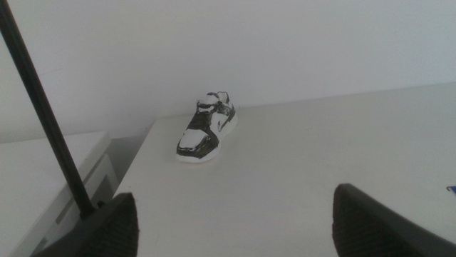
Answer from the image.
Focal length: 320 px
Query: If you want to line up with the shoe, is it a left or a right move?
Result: left
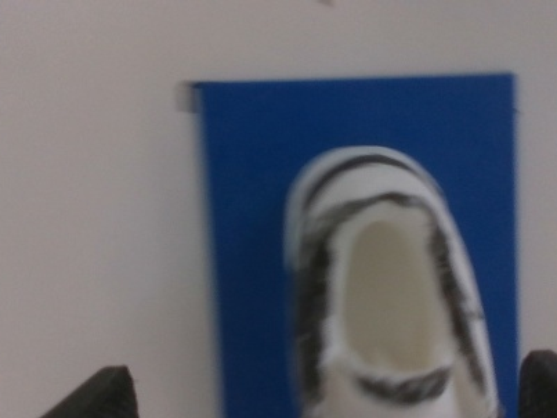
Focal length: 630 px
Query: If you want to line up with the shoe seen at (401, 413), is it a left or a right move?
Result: right
